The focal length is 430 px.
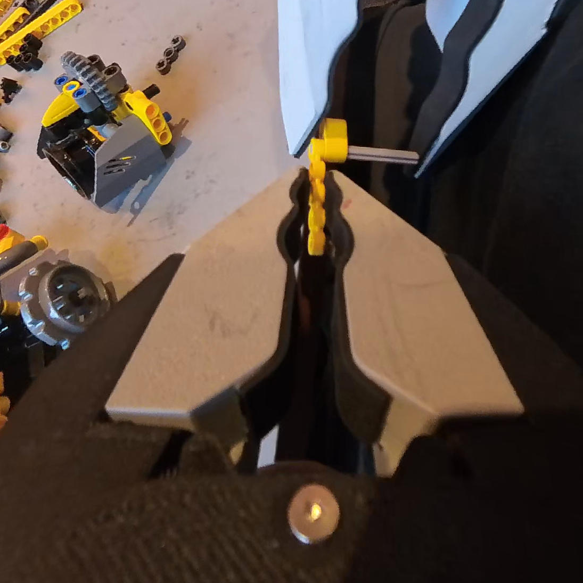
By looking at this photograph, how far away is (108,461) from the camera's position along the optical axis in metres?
0.066

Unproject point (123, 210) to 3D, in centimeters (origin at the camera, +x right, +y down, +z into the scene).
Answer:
(-8.4, -4.4, 21.7)

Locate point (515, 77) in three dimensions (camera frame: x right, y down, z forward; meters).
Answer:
(0.075, -0.072, 0.128)

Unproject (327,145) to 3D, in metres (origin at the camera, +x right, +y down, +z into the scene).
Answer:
(0.012, -0.049, 0.134)

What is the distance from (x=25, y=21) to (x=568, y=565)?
0.373m

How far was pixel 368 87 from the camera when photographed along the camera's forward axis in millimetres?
182

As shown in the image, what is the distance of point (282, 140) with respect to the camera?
189mm

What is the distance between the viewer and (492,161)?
0.140 metres

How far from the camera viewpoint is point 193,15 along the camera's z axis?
223 mm

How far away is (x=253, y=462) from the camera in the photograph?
0.509ft

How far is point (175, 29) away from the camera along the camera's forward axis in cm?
22.7

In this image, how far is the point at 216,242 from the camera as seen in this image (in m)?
0.099

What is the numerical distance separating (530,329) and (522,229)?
0.153ft

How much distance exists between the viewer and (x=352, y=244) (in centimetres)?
9.7
